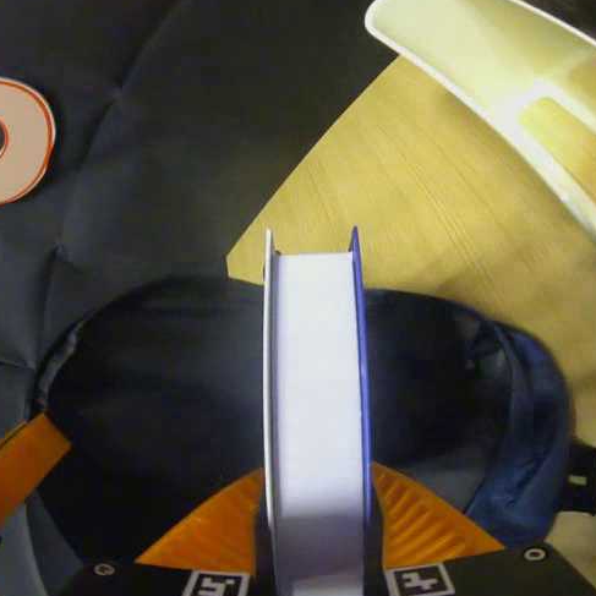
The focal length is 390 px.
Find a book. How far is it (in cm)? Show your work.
Pixel: (317, 384)
Edges: (264, 434), (367, 431)
Size in pixels = sqrt((367 - 264)^2 + (434 - 431)^2) = 103 px
True size ≈ 3.9 cm
Distance from the camera = focal length * true size / size in pixels = 390 * 3.9 / 103 = 14.8 cm
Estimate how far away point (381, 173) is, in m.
0.47
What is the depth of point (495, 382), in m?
0.28
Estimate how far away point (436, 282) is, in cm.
38.4
